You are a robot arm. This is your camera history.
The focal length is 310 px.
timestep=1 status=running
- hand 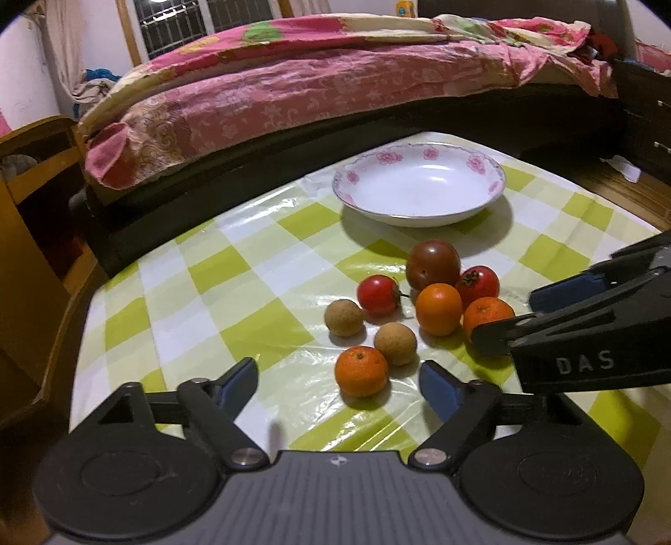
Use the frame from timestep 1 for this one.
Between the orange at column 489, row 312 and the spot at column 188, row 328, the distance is 22.3 centimetres.
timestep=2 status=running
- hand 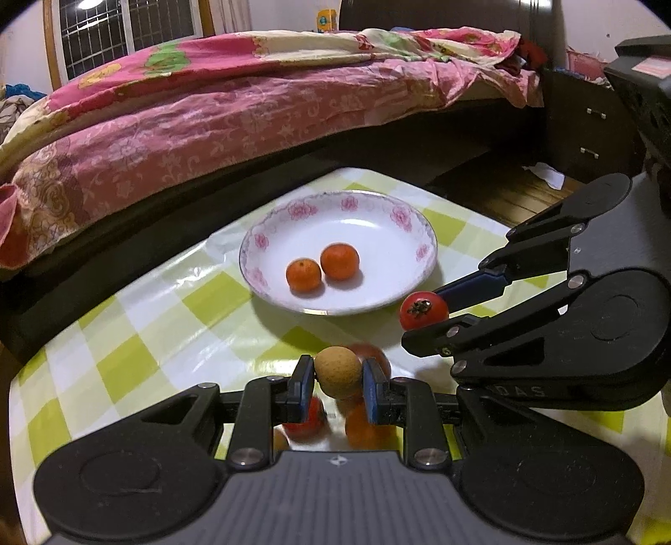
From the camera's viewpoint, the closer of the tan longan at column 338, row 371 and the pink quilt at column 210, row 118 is the tan longan.
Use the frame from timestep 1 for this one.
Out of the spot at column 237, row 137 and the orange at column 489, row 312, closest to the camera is the orange at column 489, row 312.
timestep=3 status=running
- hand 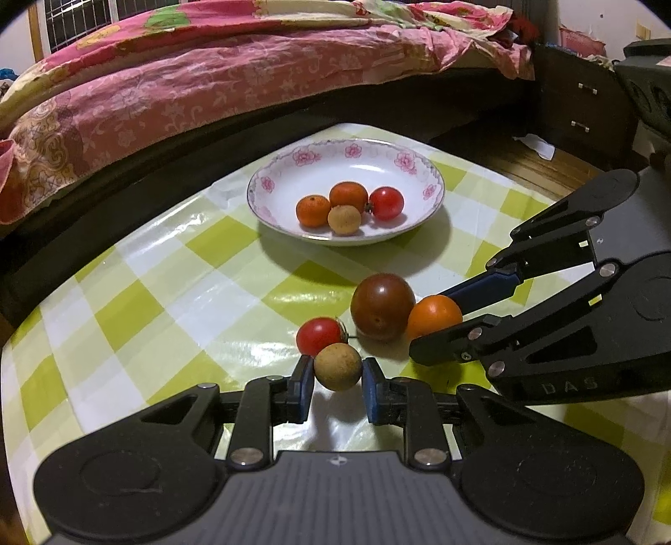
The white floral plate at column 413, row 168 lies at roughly 29.7 centimetres from the camera.
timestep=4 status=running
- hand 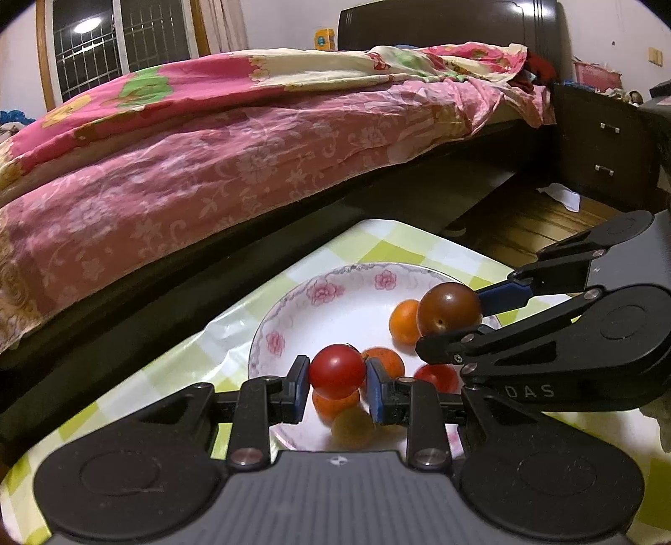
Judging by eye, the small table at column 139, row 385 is 21.8 centimetres from the camera.
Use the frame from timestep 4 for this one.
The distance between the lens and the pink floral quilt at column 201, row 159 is 24.1 centimetres.
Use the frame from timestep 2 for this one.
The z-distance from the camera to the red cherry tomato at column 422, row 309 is 16.6 centimetres.
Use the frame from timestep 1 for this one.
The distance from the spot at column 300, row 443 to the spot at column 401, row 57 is 51.8 centimetres.
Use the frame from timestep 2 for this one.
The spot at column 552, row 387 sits 7.6 centimetres from the camera.
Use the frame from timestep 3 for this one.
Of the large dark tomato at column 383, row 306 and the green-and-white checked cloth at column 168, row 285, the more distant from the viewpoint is the green-and-white checked cloth.
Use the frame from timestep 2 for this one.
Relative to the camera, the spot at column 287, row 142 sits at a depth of 37.9 centimetres.
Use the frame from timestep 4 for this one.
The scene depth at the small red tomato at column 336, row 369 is 14.6 centimetres.
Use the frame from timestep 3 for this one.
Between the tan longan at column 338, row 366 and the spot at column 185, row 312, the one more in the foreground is the tan longan at column 338, row 366.
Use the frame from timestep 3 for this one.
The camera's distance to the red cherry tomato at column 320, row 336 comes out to 17.6 centimetres.
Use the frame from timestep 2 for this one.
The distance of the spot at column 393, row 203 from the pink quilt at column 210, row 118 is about 23.3 centimetres.
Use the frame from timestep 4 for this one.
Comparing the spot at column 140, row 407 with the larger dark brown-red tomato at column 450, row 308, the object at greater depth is the spot at column 140, row 407.
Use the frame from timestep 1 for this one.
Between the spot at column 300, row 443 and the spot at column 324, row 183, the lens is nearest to the spot at column 300, row 443.
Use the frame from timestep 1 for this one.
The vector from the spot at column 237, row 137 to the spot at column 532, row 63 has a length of 66.7 centimetres.
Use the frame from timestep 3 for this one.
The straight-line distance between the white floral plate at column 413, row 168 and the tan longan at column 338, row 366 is 23.4 centimetres.
